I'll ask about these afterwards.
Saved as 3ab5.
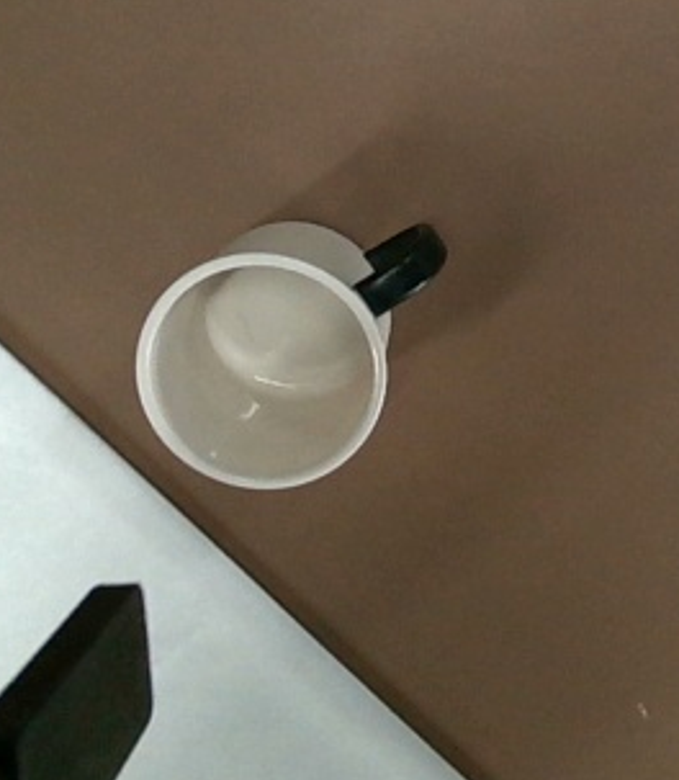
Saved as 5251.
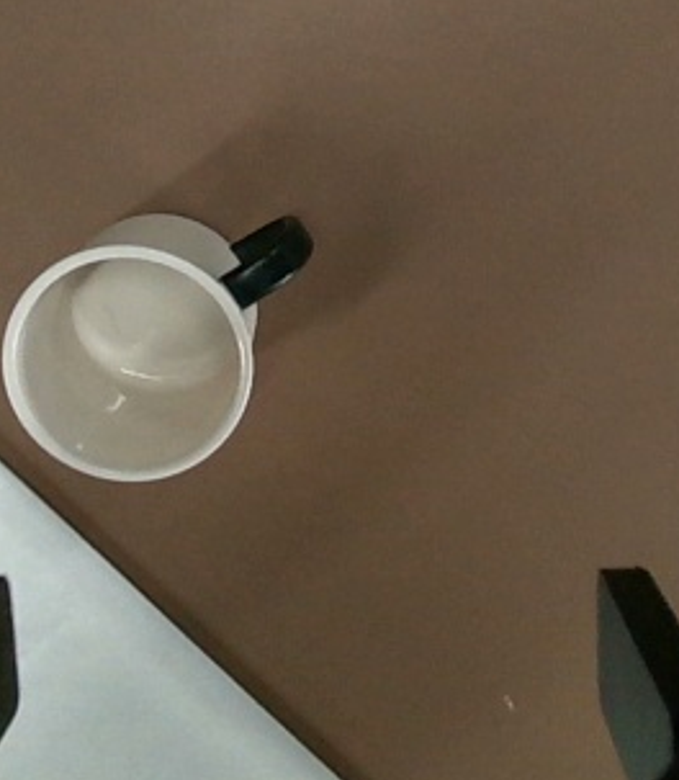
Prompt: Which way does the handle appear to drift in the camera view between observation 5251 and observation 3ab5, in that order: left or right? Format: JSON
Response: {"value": "right"}

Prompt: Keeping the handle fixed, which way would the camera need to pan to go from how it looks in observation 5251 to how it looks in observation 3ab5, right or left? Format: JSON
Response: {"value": "left"}

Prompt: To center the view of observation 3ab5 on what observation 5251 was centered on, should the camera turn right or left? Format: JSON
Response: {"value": "right"}

